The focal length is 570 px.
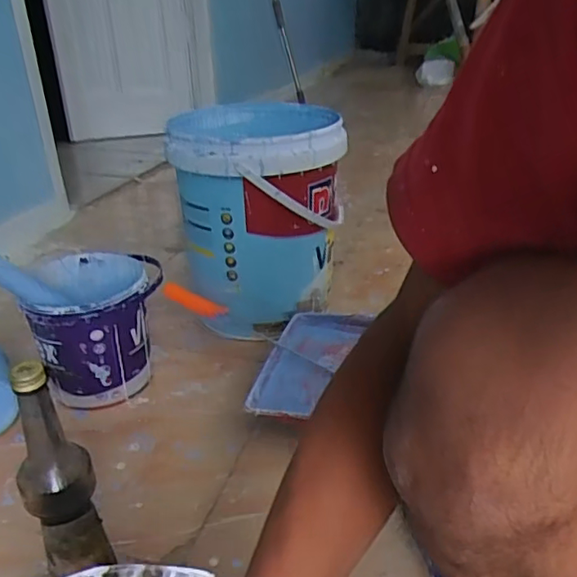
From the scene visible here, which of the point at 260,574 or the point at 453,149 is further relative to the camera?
the point at 260,574

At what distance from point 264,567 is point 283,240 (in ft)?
2.116

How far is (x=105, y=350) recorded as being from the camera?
0.847 meters

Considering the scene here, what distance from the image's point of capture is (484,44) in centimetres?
24.6

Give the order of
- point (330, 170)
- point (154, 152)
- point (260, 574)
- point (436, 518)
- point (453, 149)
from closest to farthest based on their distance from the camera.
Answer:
point (436, 518)
point (453, 149)
point (260, 574)
point (330, 170)
point (154, 152)

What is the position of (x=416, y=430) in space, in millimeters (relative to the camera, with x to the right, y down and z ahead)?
(51, 57, 228)

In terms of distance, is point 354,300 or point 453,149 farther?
point 354,300

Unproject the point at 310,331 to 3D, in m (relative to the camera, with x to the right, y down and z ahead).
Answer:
(0.038, 0.073, 0.968)

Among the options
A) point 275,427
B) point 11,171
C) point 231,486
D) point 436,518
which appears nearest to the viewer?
point 436,518

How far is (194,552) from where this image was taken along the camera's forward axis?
65.4 centimetres

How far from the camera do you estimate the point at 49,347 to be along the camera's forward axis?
33.08 inches

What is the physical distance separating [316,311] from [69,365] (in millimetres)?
435

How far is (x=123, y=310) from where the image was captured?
83.9 cm

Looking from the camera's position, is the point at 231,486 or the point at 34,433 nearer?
the point at 34,433

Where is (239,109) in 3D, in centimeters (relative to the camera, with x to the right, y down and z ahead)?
(-9.8, -36.1, 115.3)

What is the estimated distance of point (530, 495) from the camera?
8.06 inches

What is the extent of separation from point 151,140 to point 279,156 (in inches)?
70.56

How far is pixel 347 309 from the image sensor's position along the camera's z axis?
1.137 m

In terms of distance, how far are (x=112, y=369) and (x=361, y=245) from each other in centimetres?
76.8

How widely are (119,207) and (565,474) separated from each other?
1.740 meters

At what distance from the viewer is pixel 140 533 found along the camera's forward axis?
679mm

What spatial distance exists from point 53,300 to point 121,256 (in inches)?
6.84

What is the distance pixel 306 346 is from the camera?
3.090ft
